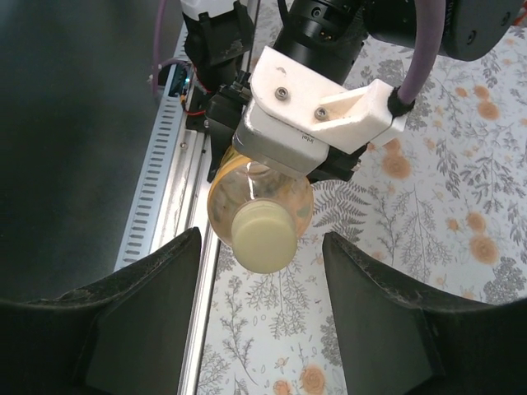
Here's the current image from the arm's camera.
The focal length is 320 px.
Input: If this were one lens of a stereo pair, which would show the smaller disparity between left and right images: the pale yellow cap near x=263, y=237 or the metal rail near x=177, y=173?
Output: the metal rail
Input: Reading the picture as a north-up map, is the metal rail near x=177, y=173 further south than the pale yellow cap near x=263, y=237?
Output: no
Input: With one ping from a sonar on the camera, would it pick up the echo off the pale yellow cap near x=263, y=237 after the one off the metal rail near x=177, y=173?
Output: no
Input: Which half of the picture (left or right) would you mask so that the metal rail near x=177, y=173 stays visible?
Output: right
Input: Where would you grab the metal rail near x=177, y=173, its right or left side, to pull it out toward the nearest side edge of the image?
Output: left
